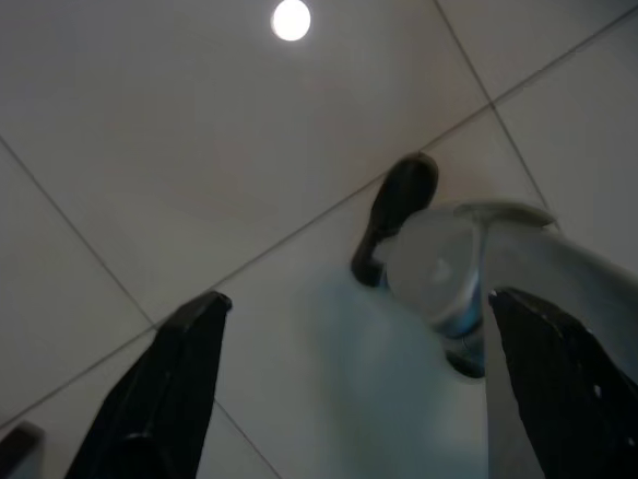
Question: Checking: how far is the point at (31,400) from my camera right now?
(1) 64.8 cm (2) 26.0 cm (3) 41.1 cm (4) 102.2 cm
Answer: (1)

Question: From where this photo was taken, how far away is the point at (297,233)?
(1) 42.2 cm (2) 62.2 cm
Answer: (2)

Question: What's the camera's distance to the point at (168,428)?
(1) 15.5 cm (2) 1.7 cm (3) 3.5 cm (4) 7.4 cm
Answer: (4)

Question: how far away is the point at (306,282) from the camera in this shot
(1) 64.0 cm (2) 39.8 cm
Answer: (1)

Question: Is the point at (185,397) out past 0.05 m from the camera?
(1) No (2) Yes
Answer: (2)

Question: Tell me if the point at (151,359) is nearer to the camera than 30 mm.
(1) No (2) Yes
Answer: (1)

